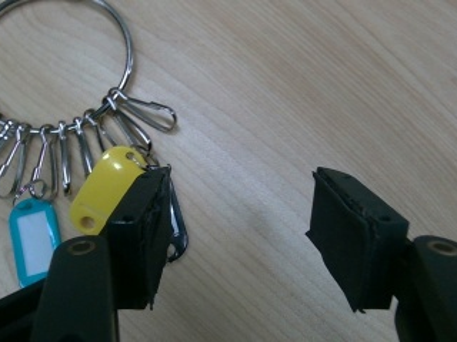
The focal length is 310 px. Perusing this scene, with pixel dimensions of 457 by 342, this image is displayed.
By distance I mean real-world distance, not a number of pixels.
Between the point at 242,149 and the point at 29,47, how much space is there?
127mm

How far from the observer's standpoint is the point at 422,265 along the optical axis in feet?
0.208

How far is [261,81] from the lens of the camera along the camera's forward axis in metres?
0.168

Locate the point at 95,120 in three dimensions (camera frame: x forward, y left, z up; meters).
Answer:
(0.155, 0.068, 0.026)

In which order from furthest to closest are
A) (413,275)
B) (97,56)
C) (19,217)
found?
(97,56)
(19,217)
(413,275)

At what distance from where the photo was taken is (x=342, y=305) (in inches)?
6.00

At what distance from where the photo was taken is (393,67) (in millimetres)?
175

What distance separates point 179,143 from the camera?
16.0 cm

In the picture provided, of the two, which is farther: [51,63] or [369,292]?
[51,63]

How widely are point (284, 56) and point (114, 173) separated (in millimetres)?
110

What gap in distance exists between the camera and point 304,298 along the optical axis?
5.96 inches

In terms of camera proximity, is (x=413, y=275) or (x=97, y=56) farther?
(x=97, y=56)

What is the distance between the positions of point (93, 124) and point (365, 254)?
13.6 cm

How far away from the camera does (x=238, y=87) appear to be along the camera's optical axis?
167 mm

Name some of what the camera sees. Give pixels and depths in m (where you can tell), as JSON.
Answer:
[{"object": "yellow tag", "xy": [104, 185], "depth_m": 0.137}, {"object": "ring", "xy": [127, 60]}, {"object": "blue tag", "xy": [33, 238], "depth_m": 0.140}]

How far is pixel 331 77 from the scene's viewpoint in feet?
0.563

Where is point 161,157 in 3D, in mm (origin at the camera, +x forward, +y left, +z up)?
(158, 34, 7)
